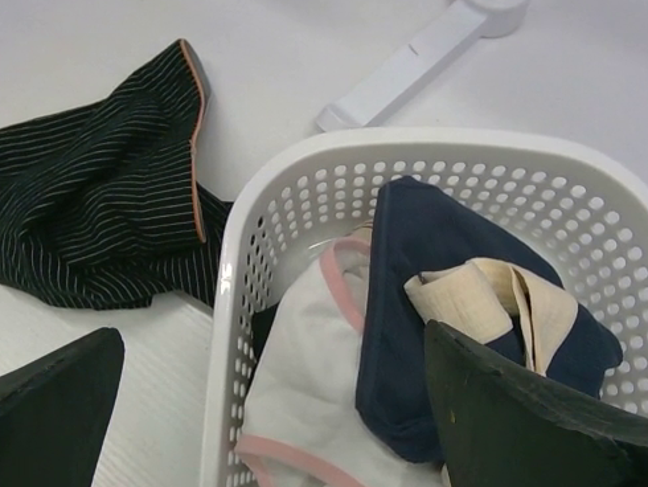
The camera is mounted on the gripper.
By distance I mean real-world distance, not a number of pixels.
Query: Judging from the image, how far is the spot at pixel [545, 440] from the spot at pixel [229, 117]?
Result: Straight-line distance, the spot at pixel [545, 440] to the spot at pixel [229, 117]: 36.3 cm.
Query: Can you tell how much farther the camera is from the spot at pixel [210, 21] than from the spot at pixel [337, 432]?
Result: Seen from the camera, the spot at pixel [210, 21] lies further off than the spot at pixel [337, 432] by about 20.5 cm.
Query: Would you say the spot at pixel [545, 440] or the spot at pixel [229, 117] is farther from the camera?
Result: From the camera's viewpoint, the farther of the spot at pixel [545, 440] and the spot at pixel [229, 117] is the spot at pixel [229, 117].
